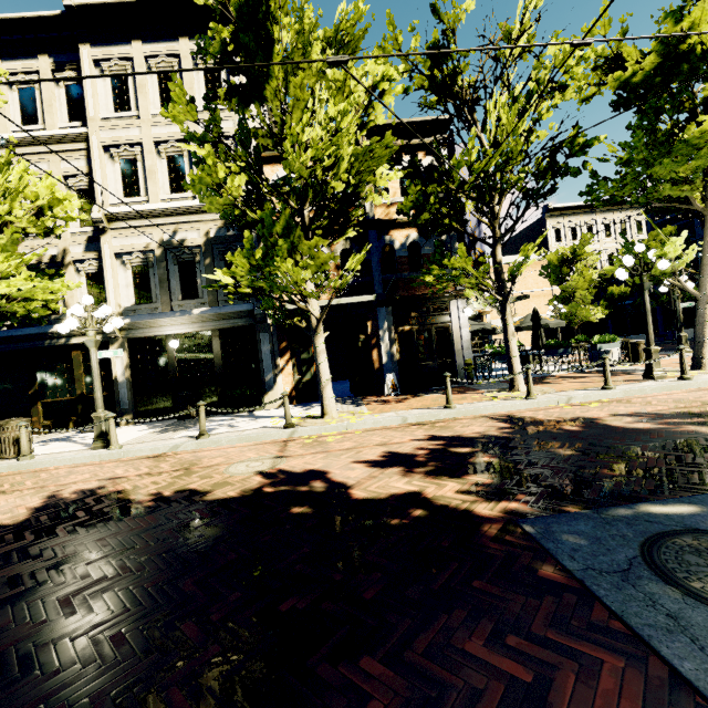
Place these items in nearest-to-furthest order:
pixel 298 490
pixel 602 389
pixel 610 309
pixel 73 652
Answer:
1. pixel 73 652
2. pixel 298 490
3. pixel 602 389
4. pixel 610 309

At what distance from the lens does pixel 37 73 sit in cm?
1258

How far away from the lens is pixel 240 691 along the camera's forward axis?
73.7 inches

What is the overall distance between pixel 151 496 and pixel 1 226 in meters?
9.33

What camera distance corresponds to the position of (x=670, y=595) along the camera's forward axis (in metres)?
2.17

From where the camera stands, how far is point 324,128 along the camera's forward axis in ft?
24.7

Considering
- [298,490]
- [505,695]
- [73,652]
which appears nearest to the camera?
[505,695]

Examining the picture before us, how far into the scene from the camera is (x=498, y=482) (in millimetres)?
4203

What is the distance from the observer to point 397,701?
67.8 inches

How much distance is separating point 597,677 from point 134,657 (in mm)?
2602

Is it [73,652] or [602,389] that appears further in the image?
[602,389]

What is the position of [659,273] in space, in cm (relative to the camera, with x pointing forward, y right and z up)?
(956, 826, 217)

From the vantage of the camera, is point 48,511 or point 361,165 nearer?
point 48,511

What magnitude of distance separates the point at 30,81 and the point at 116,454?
6766mm

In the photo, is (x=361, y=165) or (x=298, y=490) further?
(x=361, y=165)

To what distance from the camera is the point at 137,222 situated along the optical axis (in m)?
12.2

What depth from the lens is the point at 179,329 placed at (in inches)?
481

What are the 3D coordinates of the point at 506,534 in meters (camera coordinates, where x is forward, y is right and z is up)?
(3.08, 1.32, -1.57)

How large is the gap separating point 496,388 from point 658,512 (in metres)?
8.17

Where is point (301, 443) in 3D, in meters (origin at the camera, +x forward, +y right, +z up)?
(7.36, -1.09, -1.85)

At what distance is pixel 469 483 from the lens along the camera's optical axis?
4262 millimetres

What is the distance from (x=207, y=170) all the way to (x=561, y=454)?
27.7 ft

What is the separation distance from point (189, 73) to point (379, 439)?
557 inches
